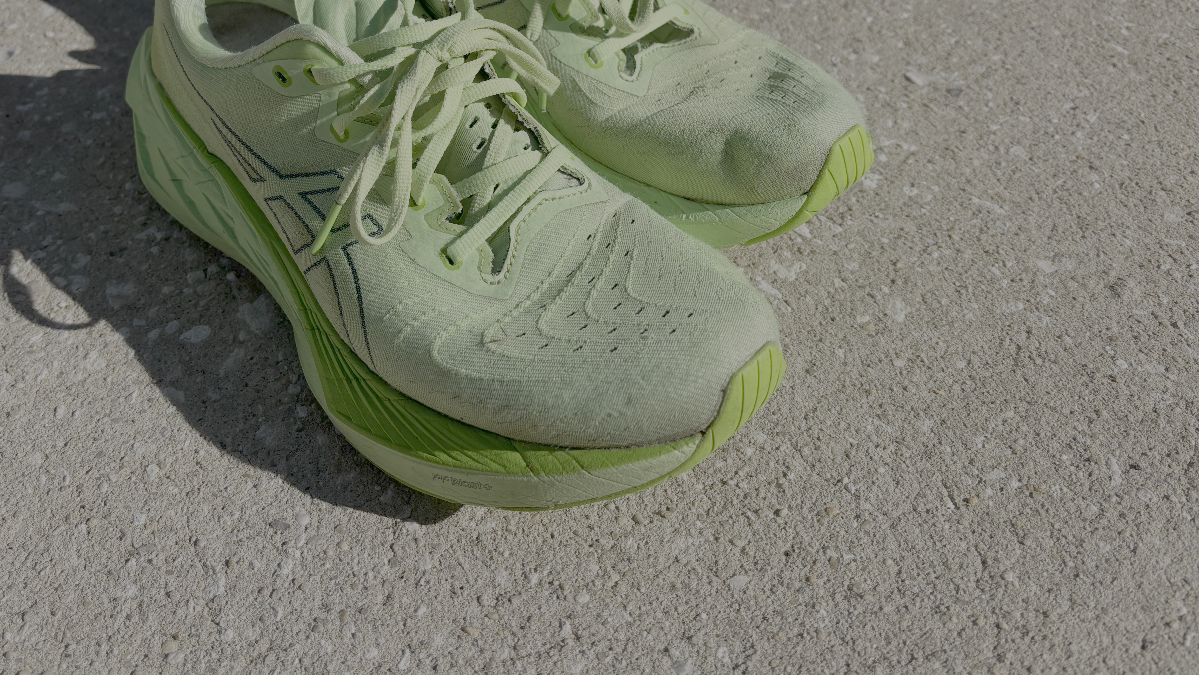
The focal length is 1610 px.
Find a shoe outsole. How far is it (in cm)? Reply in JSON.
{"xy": [362, 391], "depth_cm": 57.6}
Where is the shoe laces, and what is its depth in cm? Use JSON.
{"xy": [432, 118], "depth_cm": 59.0}
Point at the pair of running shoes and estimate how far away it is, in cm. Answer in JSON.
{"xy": [482, 157], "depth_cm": 60.3}
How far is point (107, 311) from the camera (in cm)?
65.1
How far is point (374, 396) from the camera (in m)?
0.573
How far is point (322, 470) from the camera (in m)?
0.592
